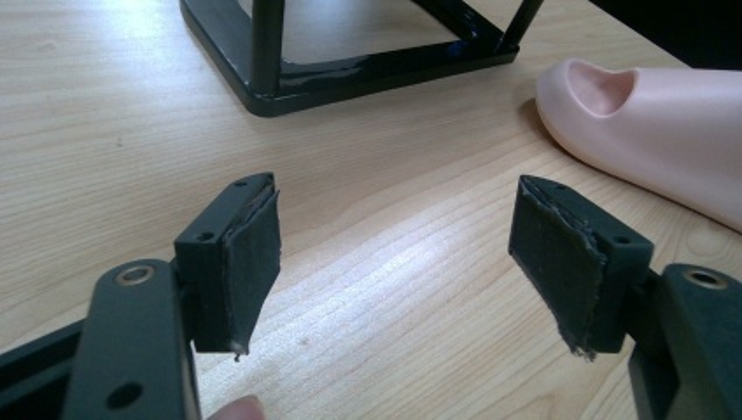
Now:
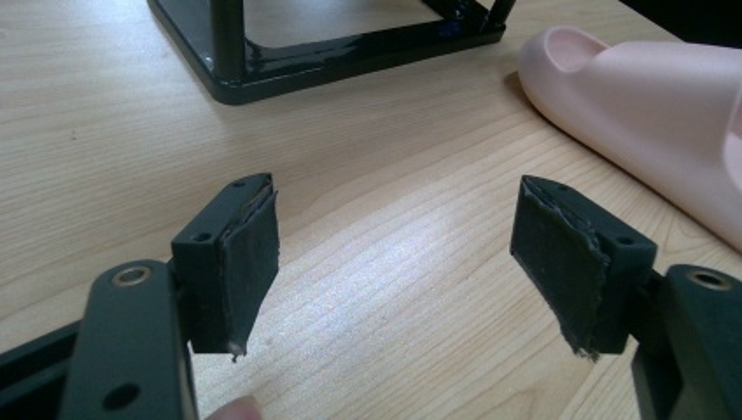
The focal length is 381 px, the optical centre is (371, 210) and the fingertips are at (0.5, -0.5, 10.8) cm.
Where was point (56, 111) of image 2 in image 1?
[104, 118]
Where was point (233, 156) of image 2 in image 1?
[267, 166]
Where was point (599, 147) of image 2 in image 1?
[611, 169]
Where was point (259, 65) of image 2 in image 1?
[291, 80]
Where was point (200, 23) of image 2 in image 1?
[235, 38]
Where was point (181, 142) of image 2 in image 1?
[218, 151]
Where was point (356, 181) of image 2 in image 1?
[382, 192]
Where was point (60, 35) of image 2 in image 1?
[104, 47]
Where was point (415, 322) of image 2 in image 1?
[440, 328]
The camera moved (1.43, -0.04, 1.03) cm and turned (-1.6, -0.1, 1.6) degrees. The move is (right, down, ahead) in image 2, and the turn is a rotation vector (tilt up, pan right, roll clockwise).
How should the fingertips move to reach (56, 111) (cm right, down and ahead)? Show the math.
Match in image 1: (104, 118)
Lens distortion: small
Corrected for the turn = (104, 118) rotated by (1.6, 0.1, -1.6) degrees = (101, 114)
Parallax in x = 101 - 56 = 45 px
Pixels from centre = 101 - 371 = -270 px
Depth = (focal length * move right - pixels from centre * move ahead) / parallax = (381 * 1.43 - (-270) * 1.03) / 45 = (544.83 - (-278.1)) / 45 = 822.93 / 45 = 18.3 cm
Right of the camera ≈ -15.3 cm
Down from the camera ≈ -4.8 cm
From the fingertips = (right, down, depth) - fingertips = (-15.3, -4.8, 18.3) - (0.5, -0.5, 10.8) = (-15.8, -4.3, 7.5) cm
Is that point where the fingertips would close? no
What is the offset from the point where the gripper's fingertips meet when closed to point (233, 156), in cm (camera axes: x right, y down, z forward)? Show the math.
Match in image 1: (267, 166)
Lens distortion: small
Corrected for the turn = (267, 166) rotated by (1.6, 0.1, -1.6) degrees = (266, 158)
Parallax in x = 266 - 233 = 33 px
Pixels from centre = 266 - 371 = -105 px
Depth = (focal length * move right - pixels from centre * move ahead) / parallax = (381 * 1.43 - (-105) * 1.03) / 33 = (544.83 - (-108.15)) / 33 = 652.98 / 33 = 19.8 cm
Right of the camera = (x - centre x) * depth / focal length = (233 - 371) * 19.8 / 381 = -7.2 cm
Down from the camera = (y - centre y) * depth / focal length = (156 - 210) * 19.8 / 381 = -2.8 cm
From the fingertips = (right, down, depth) - fingertips = (-7.2, -2.8, 19.8) - (0.5, -0.5, 10.8) = (-7.7, -2.3, 9.0) cm
Is that point where the fingertips would close? no
